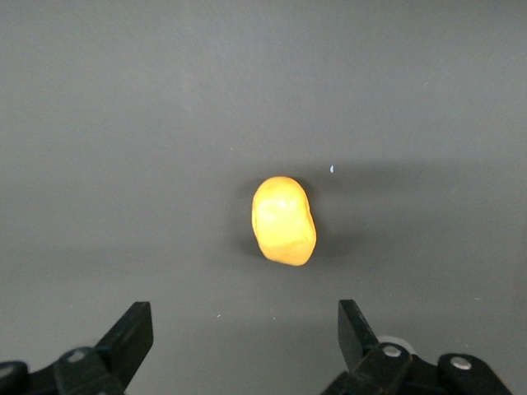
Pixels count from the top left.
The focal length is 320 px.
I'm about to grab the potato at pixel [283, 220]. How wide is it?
Maybe 5.8 cm.
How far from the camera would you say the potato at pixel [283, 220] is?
I'd say 29.4 cm.
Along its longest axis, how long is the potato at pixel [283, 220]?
Around 8.8 cm long.
